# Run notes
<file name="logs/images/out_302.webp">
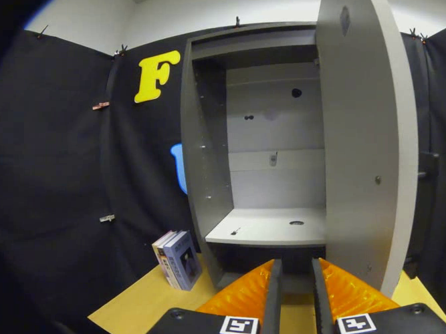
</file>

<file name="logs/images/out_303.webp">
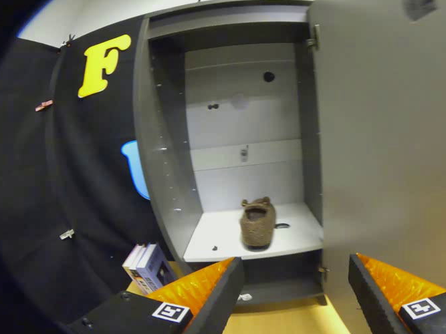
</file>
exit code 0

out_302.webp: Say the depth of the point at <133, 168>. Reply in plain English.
The image puts the point at <133, 168> at a depth of 1.038 m.
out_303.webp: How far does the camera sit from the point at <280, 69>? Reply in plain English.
In camera coordinates, the point at <280, 69> has a depth of 0.595 m.
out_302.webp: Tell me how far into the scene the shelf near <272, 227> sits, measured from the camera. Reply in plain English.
The shelf near <272, 227> is at a depth of 0.587 m.
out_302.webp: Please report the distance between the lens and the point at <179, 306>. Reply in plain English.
From where the picture was taken, the point at <179, 306> is about 0.617 m away.
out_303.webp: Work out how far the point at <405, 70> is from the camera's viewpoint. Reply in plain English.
The range from the camera to the point at <405, 70> is 0.131 m.
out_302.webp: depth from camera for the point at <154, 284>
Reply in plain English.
Along the camera's viewing axis, the point at <154, 284> is 0.765 m out.
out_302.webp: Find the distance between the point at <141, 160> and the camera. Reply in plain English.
The range from the camera to the point at <141, 160> is 1.032 m.
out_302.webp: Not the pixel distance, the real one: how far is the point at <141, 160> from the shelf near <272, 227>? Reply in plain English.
The point at <141, 160> and the shelf near <272, 227> sit about 0.734 m from each other.
